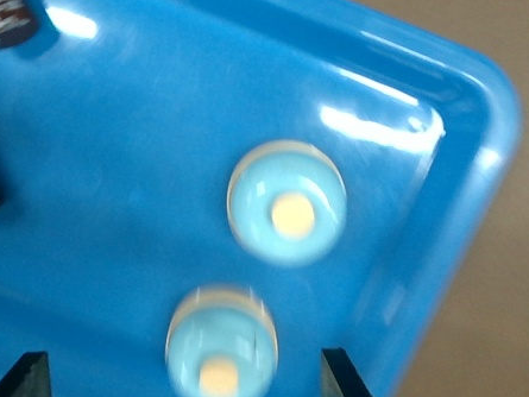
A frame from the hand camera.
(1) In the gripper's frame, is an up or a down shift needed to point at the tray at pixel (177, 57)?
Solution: The gripper should go up.
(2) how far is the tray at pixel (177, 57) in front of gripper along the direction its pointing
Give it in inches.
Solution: The tray at pixel (177, 57) is 4.0 inches ahead.
